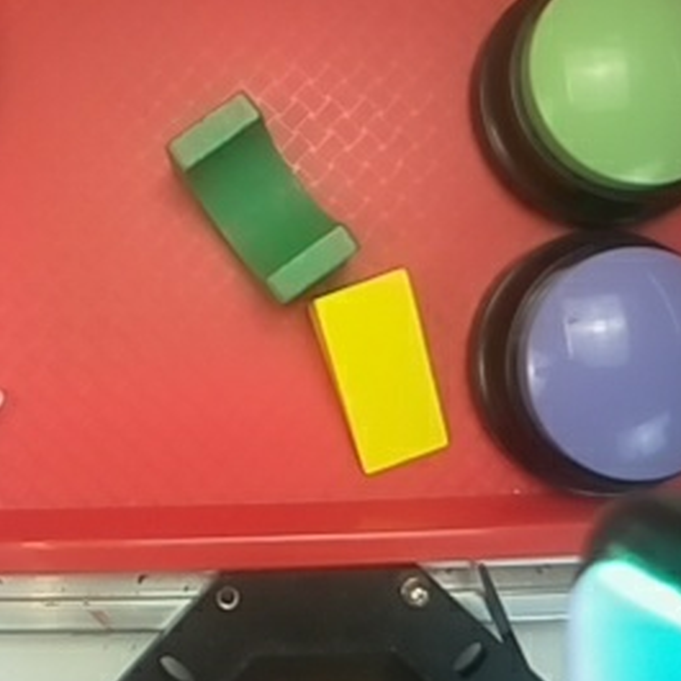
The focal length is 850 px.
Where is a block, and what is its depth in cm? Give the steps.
Location: (263, 194)
Opposite edges: (202, 121), (319, 281)
Size in the image = sqrt((319 - 202)^2 + (281 - 121)^2) = 198 px
Real size ≈ 6.0 cm
Distance from the camera = focal length * real size / size in the image = 850 * 6.0 / 198 = 25.8 cm
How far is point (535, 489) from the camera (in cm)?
28.8
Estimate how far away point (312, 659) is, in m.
0.260
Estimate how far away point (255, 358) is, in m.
0.289
